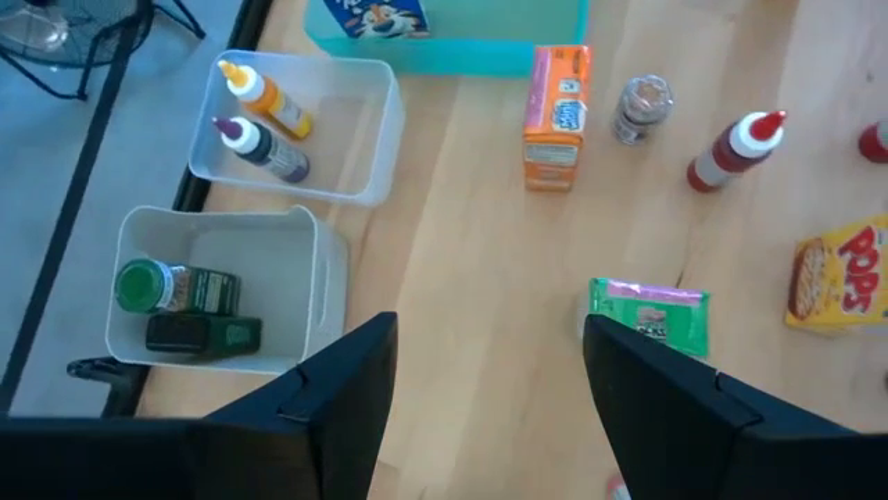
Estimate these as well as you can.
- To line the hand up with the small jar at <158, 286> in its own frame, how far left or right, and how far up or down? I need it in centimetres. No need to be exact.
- Left 24 centimetres / down 9 centimetres.
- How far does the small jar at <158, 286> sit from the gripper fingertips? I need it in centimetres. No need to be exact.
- 34 centimetres.
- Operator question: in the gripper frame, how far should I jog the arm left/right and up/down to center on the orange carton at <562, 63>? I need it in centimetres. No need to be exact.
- Right 7 centimetres / up 7 centimetres.
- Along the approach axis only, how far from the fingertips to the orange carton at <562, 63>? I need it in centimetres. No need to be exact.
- 23 centimetres.
